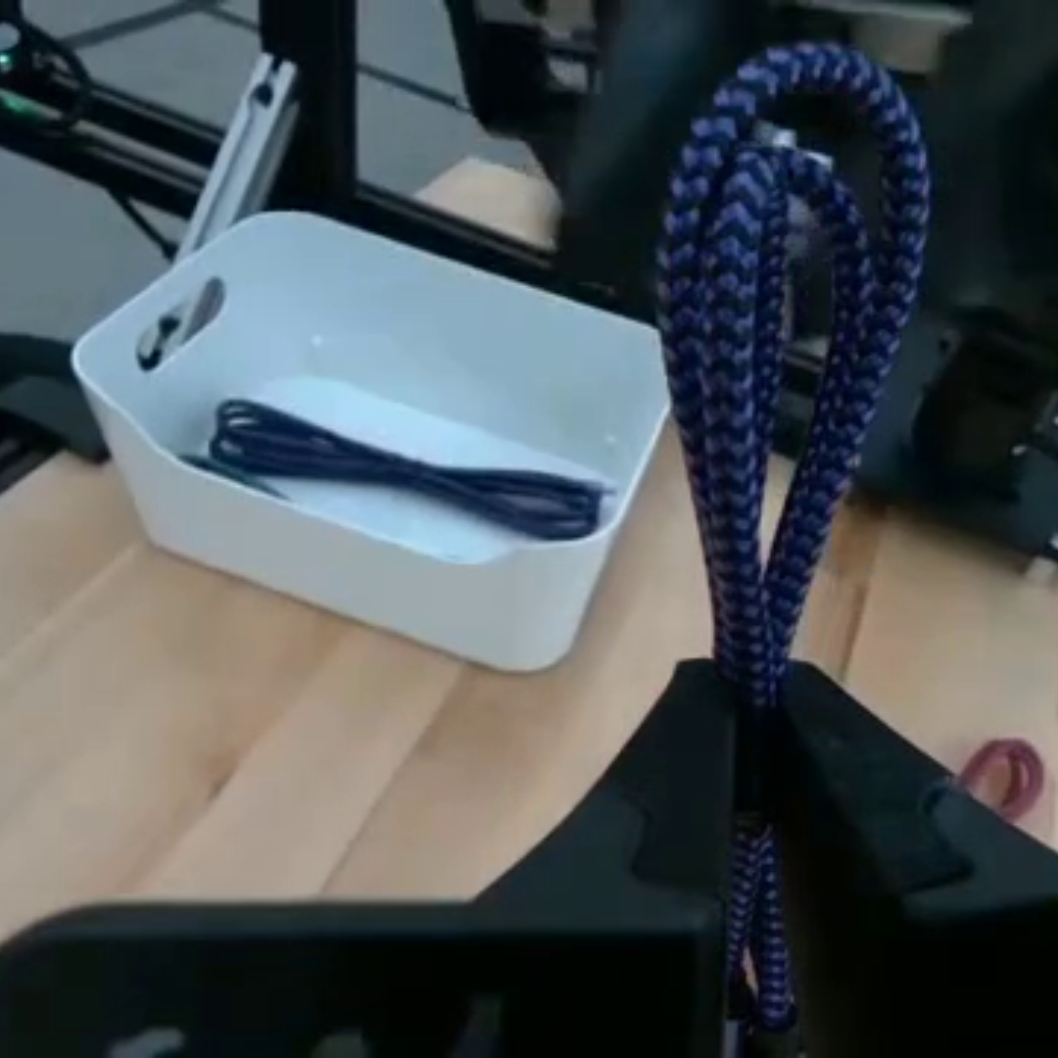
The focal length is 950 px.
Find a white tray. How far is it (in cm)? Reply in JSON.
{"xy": [442, 362], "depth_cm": 43.1}
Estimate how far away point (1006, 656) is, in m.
0.43
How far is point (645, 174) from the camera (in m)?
0.13
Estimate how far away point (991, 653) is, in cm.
42.6
